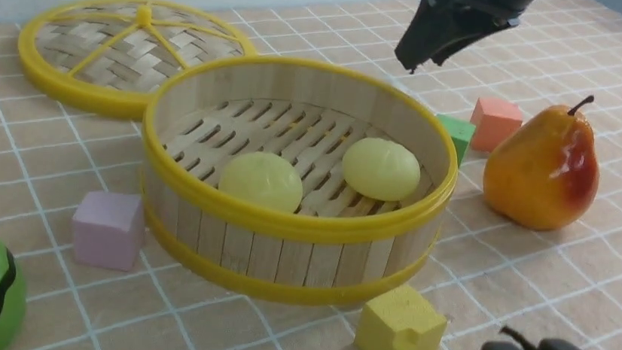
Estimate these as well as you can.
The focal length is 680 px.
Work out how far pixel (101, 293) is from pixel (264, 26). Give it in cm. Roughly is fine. About 48 centimetres.
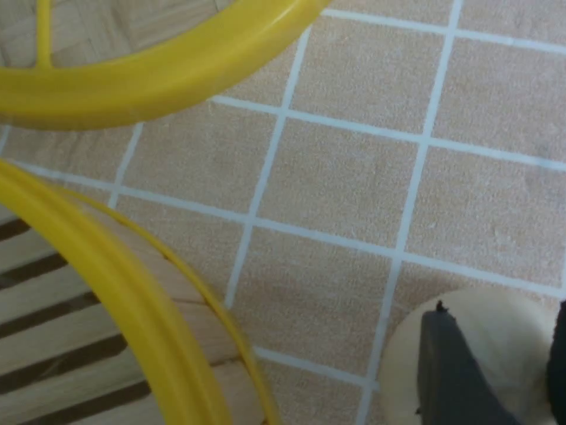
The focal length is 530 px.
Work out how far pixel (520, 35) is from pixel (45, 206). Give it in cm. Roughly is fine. About 15 centimetres.
